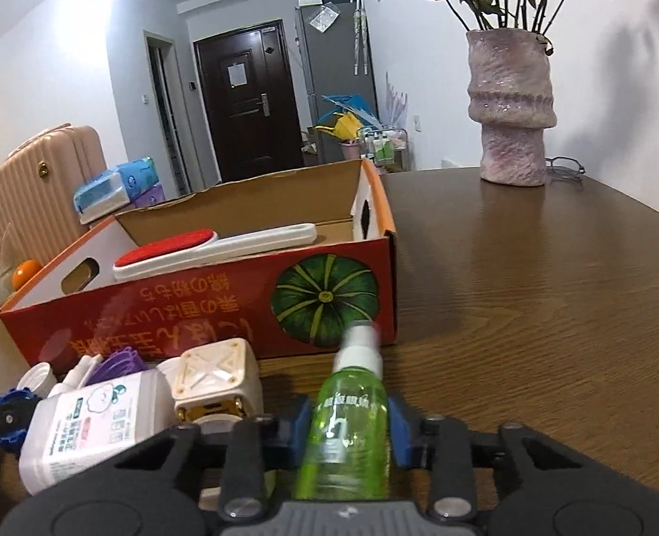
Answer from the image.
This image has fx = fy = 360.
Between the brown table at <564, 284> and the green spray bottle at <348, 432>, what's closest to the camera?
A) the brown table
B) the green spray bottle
B) the green spray bottle
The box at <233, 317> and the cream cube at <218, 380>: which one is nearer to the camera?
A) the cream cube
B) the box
A) the cream cube
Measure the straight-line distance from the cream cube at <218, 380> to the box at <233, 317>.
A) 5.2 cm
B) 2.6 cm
A) 5.2 cm
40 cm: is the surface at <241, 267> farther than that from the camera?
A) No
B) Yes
A) No
